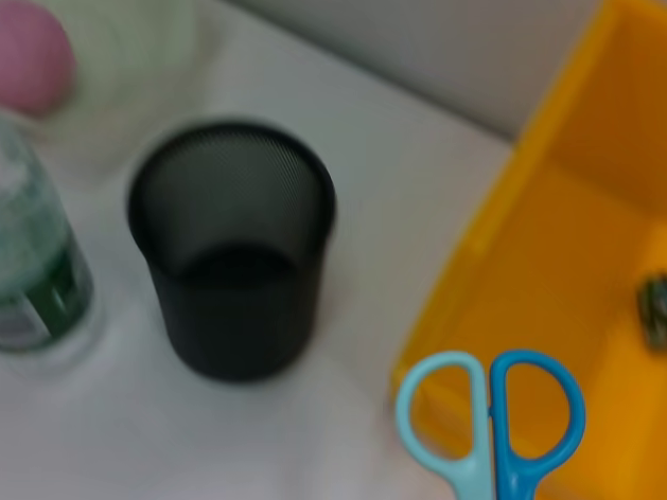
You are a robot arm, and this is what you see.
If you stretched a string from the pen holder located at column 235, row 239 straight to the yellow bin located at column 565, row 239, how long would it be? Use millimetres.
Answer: 206
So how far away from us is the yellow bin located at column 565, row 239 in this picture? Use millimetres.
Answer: 403
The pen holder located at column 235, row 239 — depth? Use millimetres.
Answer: 346
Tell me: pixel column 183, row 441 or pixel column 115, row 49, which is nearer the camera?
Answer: pixel column 183, row 441
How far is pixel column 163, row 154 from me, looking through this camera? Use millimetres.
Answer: 279
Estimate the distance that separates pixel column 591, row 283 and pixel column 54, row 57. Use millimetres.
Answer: 339
